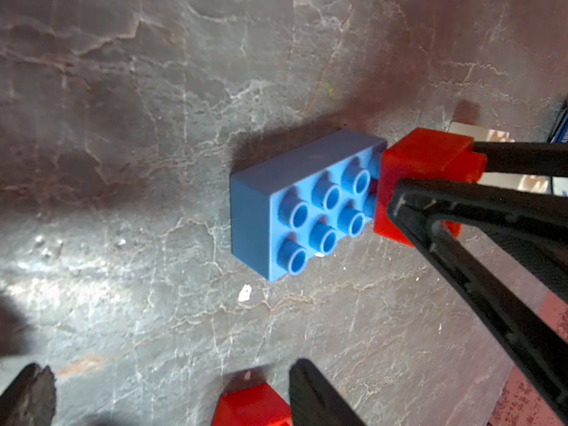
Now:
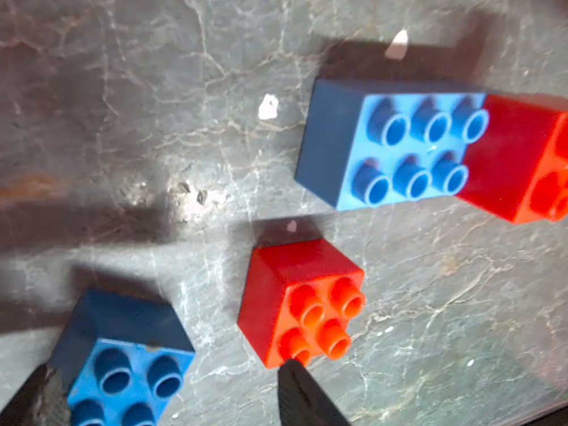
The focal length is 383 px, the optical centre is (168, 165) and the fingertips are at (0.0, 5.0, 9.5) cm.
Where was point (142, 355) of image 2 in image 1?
out of view
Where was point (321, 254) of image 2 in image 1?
[265, 396]
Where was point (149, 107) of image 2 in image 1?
[174, 300]
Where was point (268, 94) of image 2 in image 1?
[246, 284]
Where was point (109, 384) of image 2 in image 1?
out of view
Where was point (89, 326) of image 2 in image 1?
out of view
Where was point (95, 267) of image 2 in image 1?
[110, 424]
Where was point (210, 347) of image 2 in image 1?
out of view
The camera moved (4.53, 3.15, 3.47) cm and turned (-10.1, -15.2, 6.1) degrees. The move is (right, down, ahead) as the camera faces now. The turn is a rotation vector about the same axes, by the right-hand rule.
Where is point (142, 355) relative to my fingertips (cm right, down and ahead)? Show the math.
Match in image 1: out of view, so can't triangulate
Depth by eye ≈ 10.0 cm
Right of the camera ≈ -0.7 cm
Down from the camera ≈ 4.6 cm
From the fingertips = (right, down, depth) − fingertips = (-0.7, 4.6, 10.0) − (0.0, 5.0, 9.5) = (-0.7, -0.4, 0.5) cm
Between the fingers? maybe
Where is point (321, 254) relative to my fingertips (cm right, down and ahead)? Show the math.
Match in image 1: (265, 396)
Lens distortion: small
Corrected for the turn = (265, 396) rotated by (10.1, 15.2, -6.1) degrees = (392, 315)
Parallax in x = 392 − 321 = 71 px
Pixels from centre = 392 − 168 = 224 px
Depth = (focal length × move right − pixels from centre × move ahead) / parallax = (383 × 4.53 − 224 × 3.47) / 71 = (1734.99 − 777.28) / 71 = 957.71 / 71 = 13.5 cm
Right of the camera ≈ 5.3 cm
Down from the camera ≈ 2.9 cm
From the fingertips = (right, down, depth) − fingertips = (5.3, 2.9, 13.5) − (0.0, 5.0, 9.5) = (5.3, -2.1, 4.0) cm
Between the fingers? no
